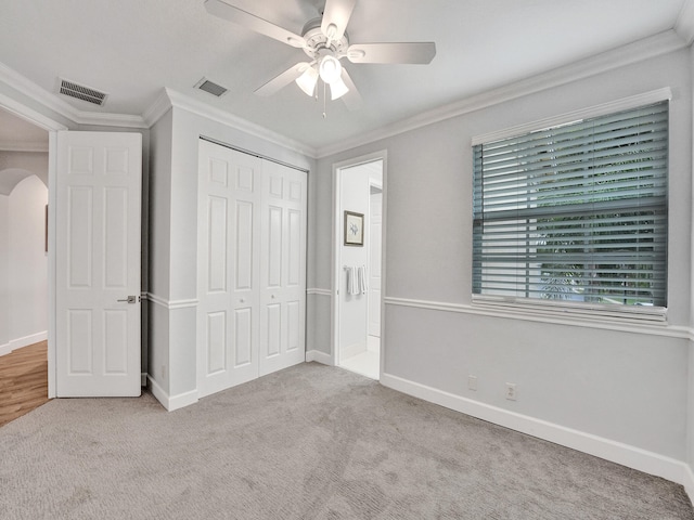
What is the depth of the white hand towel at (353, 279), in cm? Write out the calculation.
Edge pixels: (351, 266), (353, 296)
Real size ≈ 35.8 cm
Size in the image = √((353 - 351)² + (296 - 266)²) = 30 px
Focal length ≈ 330 px
Distance from the camera = focal length × real size / size in the image = 330 × 35.8 / 30 = 393.8 cm
